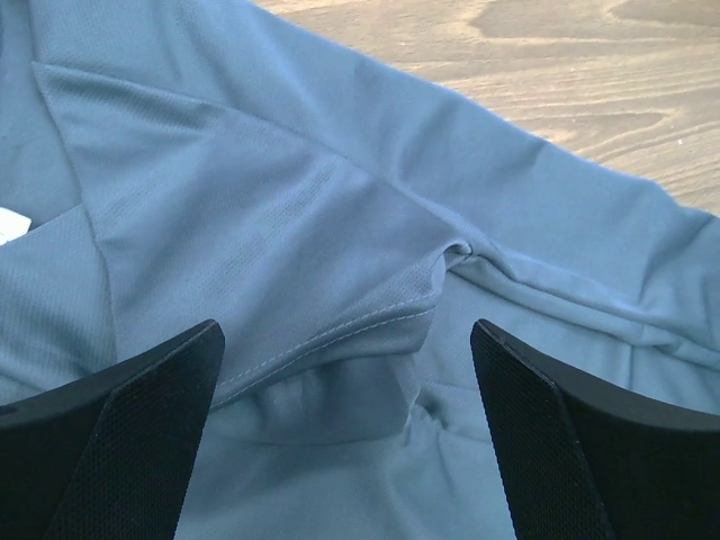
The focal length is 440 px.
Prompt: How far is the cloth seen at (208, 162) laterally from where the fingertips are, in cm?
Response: 5.8 centimeters left

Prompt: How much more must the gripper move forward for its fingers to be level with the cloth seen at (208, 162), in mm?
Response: 72 millimeters

